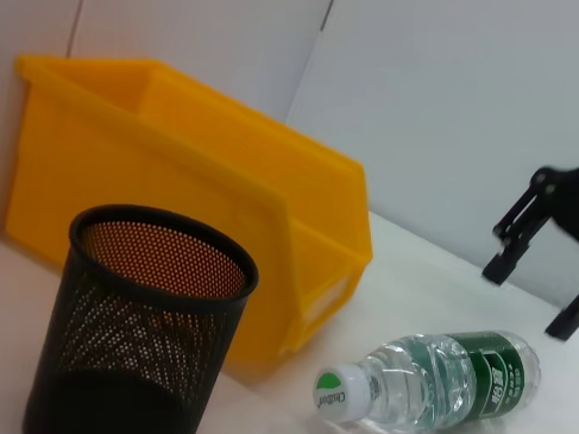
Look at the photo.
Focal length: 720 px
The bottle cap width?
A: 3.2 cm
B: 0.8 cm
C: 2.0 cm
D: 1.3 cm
A
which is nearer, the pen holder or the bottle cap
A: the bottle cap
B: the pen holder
B
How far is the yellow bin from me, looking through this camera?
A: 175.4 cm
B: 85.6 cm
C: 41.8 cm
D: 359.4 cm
C
